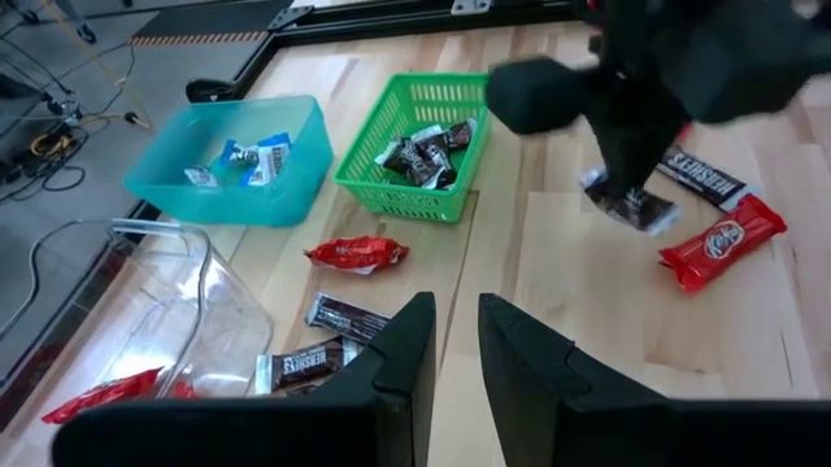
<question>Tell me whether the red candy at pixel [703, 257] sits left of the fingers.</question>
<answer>Nope</answer>
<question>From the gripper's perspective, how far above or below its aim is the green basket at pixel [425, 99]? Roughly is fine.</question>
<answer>Up 41 millimeters</answer>
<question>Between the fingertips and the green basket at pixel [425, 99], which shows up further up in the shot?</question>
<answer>The green basket at pixel [425, 99]</answer>
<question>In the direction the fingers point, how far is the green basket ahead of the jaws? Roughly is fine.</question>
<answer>Roughly 361 millimeters</answer>
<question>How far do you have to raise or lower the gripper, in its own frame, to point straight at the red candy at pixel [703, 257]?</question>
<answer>Down 57 millimeters</answer>
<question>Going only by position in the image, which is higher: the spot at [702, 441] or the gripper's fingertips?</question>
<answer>The gripper's fingertips</answer>
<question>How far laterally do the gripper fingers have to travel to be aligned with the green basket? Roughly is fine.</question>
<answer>Left 5 millimeters</answer>
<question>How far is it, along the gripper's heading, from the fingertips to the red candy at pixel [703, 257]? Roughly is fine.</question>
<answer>Roughly 171 millimeters</answer>
